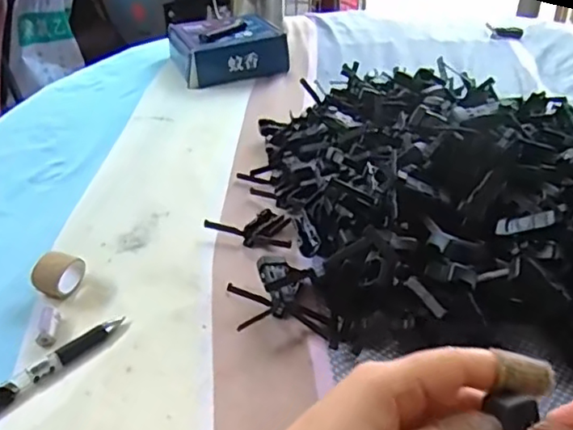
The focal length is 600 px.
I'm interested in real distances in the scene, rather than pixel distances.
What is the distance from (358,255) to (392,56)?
568mm

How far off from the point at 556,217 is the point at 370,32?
67.7 cm

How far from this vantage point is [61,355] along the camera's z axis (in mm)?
424

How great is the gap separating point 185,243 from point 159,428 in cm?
19.0

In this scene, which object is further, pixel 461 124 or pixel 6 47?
pixel 6 47

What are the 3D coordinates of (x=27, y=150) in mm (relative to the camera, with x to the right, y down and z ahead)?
(-293, -73, 667)

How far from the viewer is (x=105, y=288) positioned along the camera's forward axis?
489 mm

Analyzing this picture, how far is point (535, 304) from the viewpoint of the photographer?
18.12 inches

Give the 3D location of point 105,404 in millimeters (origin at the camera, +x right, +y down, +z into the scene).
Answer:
(-120, 126, 394)

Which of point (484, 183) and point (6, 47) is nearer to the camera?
point (484, 183)

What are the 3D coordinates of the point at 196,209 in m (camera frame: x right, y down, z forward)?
(-0.088, -0.005, 0.585)

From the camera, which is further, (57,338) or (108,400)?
(57,338)

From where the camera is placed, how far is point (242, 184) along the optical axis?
0.617 m

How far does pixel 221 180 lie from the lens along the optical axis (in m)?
0.626

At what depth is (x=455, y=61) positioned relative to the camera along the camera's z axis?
36.13 inches

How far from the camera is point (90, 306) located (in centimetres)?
47.1

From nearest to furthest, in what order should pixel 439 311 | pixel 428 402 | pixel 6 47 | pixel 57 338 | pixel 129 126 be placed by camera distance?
pixel 428 402 → pixel 439 311 → pixel 57 338 → pixel 129 126 → pixel 6 47

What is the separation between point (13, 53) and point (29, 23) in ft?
0.506

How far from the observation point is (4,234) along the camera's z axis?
1.795ft

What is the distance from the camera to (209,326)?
0.449 metres

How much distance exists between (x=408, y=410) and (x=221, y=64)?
25.95 inches

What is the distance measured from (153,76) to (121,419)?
60.8cm

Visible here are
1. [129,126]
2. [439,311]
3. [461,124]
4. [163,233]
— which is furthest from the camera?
[129,126]
